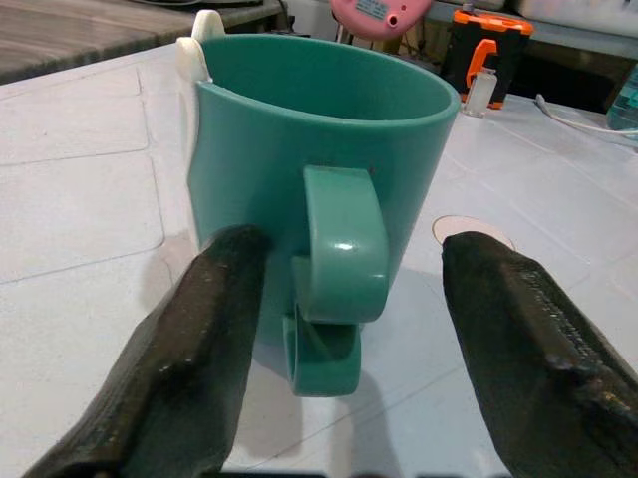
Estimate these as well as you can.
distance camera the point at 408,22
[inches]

17.6 in.

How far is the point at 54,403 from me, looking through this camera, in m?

0.121 m.

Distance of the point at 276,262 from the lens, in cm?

10.6 cm.

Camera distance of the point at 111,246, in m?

0.181 m.

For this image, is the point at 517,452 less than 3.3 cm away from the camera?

No.

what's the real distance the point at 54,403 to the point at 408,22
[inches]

18.5 in.

